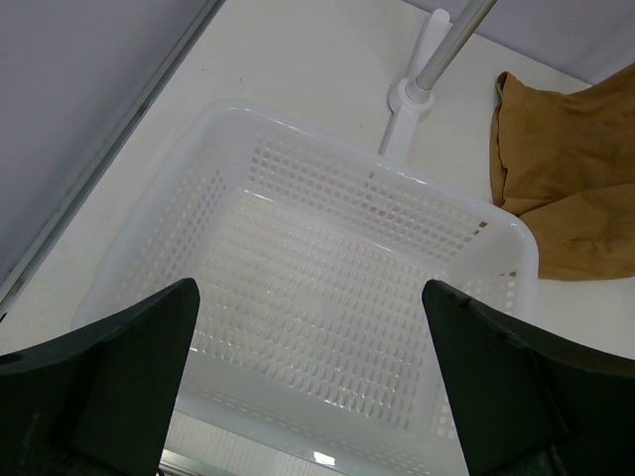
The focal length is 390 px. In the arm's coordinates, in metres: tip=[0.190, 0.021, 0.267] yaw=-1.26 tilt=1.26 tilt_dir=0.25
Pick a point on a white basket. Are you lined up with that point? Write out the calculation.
White basket: pixel (312, 242)
Going straight down, the gripper lands at: (266, 357)
Gap right in the picture: about 0.044 m
Gap up in the picture: about 0.127 m
Picture right, in the arm's axes = (cos(yaw), sin(yaw)) = (cos(-1.26), sin(-1.26)) = (0.306, -0.952)
Picture up, in the arm's axes = (-sin(yaw), cos(yaw)) = (0.952, 0.306)
Move = gap right * picture right + gap up * picture up = 0.044 * (0.306, -0.952) + 0.127 * (0.952, 0.306) = (0.134, -0.003) m
Goal = tip + move = (0.190, 0.021) + (0.134, -0.003) = (0.324, 0.018) m
Length of the move = sqrt(0.134^2 + (-0.003)^2) = 0.134 m
Lined up (within 0.02 m)? 0.134 >= 0.02, so no
